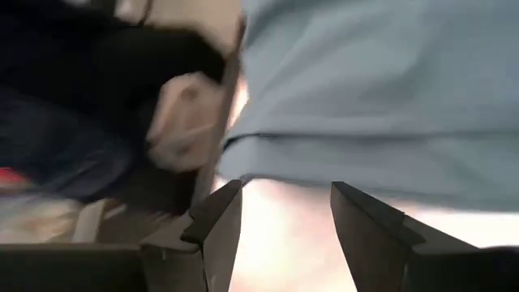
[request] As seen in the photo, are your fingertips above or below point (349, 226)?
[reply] The fingertips appear above point (349, 226) in the photo.
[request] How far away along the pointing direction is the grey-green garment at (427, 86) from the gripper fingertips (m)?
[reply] In the pointing direction, the distance still to close between the jaws and the grey-green garment at (427, 86) is 0.091 m.
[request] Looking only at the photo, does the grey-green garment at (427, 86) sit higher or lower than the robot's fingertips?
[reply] In the photo, the grey-green garment at (427, 86) appears higher than the robot's fingertips.
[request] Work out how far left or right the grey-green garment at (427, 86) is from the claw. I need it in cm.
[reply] The off-center distance of the grey-green garment at (427, 86) from the gripper centerline is 10.7 cm right.
